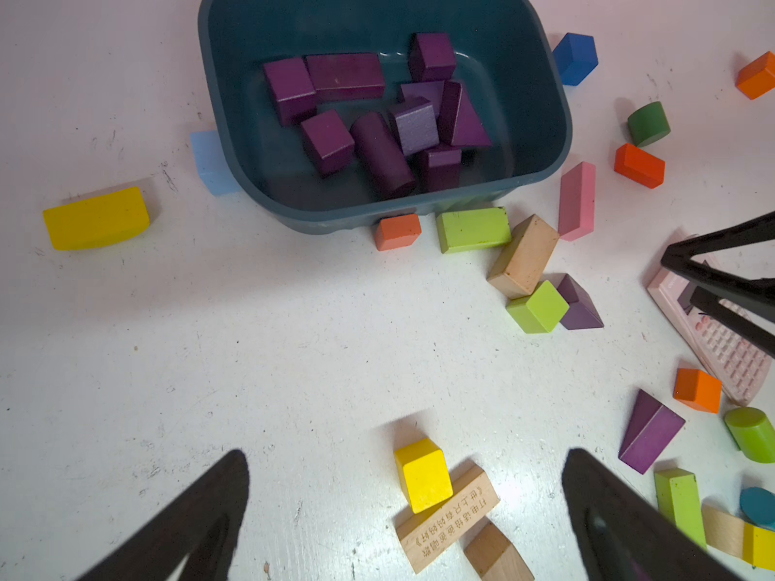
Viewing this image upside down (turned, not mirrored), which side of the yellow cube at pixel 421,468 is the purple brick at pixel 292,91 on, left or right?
right
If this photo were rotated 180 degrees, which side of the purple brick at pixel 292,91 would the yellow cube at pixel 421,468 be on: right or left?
left
